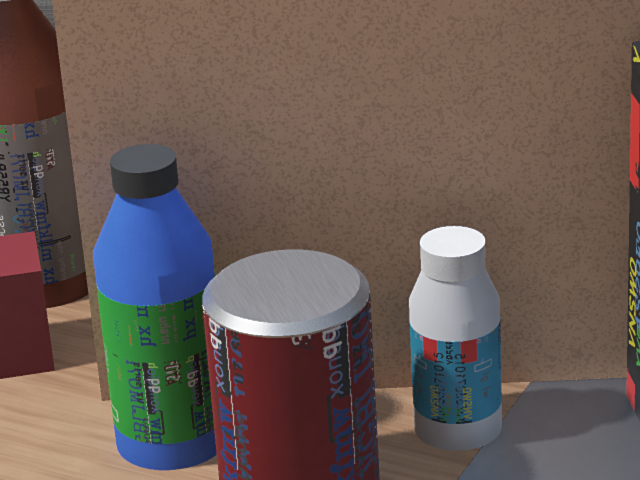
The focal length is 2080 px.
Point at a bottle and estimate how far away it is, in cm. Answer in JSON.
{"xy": [455, 343], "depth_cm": 96.3}
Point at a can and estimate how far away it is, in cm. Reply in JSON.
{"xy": [292, 368], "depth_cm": 89.4}
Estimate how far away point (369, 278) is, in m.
1.014
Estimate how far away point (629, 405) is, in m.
1.018
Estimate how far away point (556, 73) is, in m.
0.962
